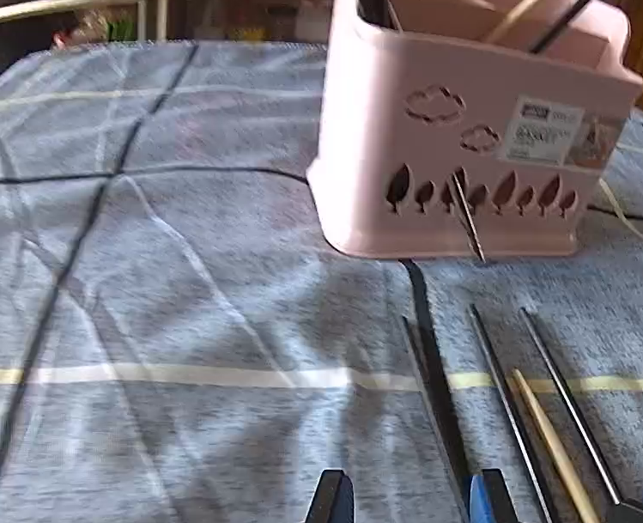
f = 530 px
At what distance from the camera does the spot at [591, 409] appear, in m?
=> Around 0.185 m.
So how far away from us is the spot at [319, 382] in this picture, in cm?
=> Around 18.6 cm.
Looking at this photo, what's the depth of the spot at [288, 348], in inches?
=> Around 7.8 in.
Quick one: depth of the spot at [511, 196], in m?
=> Around 0.253 m.
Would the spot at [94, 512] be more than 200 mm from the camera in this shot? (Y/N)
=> N.
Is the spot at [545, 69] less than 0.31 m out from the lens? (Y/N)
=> Y.
